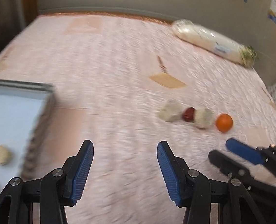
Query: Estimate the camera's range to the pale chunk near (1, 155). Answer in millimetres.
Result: 120 mm
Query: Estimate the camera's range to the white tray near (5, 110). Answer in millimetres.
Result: 169 mm
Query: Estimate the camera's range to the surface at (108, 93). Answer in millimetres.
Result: 233 mm
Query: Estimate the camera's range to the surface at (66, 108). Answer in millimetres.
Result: 200 mm
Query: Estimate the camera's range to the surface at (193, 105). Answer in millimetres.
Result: 257 mm
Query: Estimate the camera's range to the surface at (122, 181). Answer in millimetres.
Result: 161 mm
